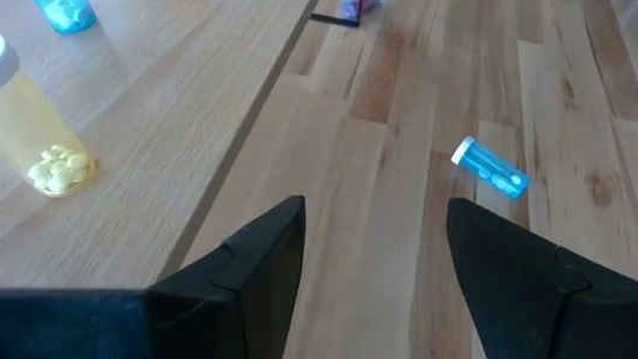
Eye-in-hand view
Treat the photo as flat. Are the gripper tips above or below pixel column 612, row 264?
In the photo, the gripper tips are above pixel column 612, row 264.
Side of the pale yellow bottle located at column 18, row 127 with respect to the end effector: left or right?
Hmm, left.
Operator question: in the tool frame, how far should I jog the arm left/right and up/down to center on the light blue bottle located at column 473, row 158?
It's 9.7cm to the right and 6.6cm down in the gripper's frame.
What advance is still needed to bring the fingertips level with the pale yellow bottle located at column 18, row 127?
I'd say 2.2cm.
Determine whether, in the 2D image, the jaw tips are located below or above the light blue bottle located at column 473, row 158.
The jaw tips appear below the light blue bottle located at column 473, row 158 in the 2D image.
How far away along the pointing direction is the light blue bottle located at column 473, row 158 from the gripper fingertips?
Still 21.4cm.
